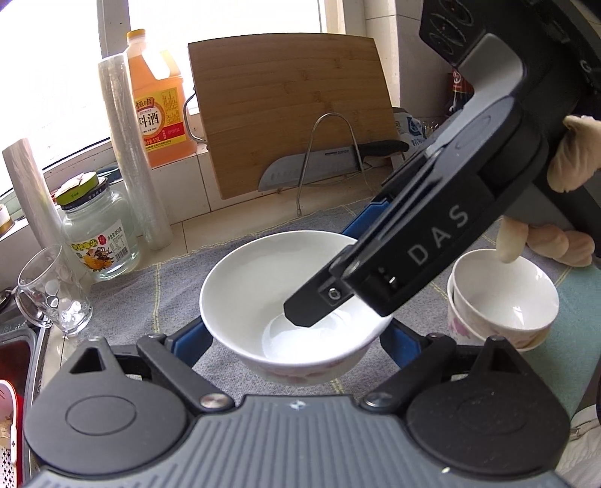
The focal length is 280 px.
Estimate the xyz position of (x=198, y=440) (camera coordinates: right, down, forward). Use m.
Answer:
(-0.020, 0.037, 0.044)

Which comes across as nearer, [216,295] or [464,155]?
[464,155]

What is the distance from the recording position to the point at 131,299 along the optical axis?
0.31 m

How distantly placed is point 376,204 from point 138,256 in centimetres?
36.0

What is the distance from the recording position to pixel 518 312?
227 millimetres

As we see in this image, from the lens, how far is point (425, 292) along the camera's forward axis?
0.936ft

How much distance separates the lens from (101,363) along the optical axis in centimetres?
7.2

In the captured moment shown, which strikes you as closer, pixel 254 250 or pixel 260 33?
pixel 254 250

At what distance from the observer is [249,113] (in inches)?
14.64

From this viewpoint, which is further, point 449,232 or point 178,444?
point 449,232

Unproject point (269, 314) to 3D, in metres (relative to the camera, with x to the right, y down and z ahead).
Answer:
(-0.018, 0.041, 0.179)

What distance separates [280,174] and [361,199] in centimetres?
15.0

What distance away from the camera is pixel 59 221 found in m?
0.29

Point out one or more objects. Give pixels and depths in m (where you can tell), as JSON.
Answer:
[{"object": "white bowl", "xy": [262, 300], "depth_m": 0.180}, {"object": "grey mat", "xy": [124, 293], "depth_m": 0.315}, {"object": "orange bottle", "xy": [157, 105], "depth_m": 0.354}, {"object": "bamboo cutting board", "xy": [293, 112], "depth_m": 0.399}, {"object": "knife", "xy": [331, 161], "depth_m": 0.435}, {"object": "glass jar", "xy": [98, 233]}]

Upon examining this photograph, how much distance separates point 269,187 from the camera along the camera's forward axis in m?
0.41

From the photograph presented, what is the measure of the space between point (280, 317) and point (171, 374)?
0.11m

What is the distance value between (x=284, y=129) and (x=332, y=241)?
0.927 ft

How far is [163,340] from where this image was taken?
99 mm
